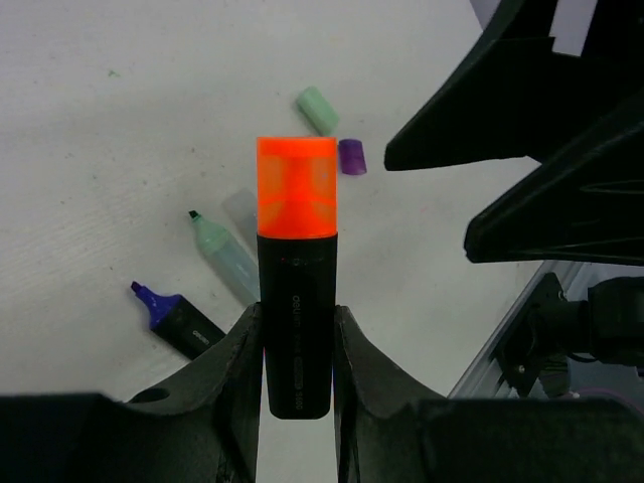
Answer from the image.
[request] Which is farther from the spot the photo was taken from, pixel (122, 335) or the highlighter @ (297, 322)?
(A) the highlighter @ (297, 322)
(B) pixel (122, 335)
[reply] B
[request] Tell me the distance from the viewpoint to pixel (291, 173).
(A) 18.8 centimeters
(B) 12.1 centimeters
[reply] B
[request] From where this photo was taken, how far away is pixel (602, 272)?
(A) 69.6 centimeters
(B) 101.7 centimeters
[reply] A
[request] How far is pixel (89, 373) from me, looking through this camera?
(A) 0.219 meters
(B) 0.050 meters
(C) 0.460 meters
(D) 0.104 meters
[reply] A
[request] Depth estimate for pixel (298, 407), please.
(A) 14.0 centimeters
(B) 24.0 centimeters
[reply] A
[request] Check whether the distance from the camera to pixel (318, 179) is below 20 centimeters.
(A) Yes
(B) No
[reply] A
